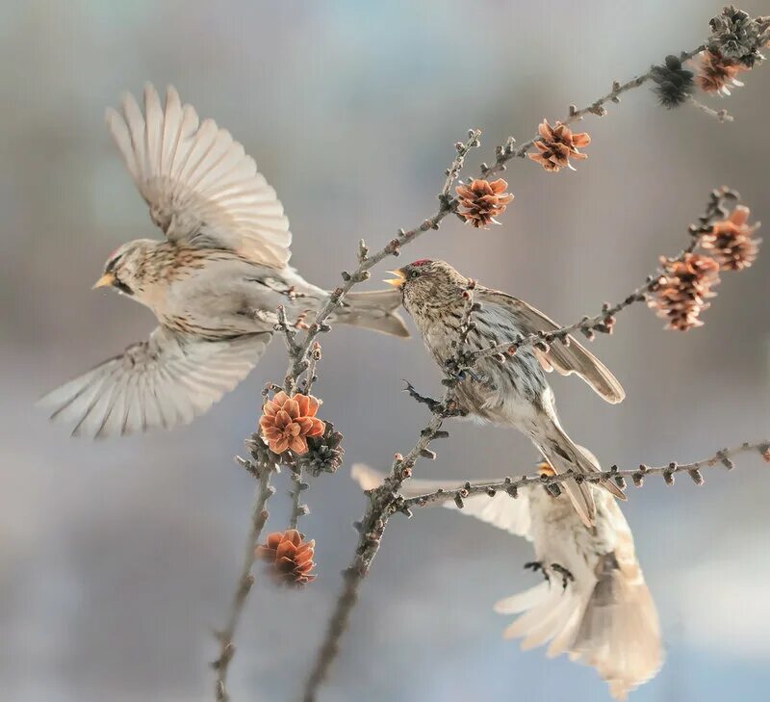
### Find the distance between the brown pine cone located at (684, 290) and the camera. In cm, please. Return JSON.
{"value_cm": 39.3}

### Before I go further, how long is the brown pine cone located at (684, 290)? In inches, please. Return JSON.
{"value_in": 0.9}

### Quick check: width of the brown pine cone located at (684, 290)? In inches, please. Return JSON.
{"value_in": 0.6}

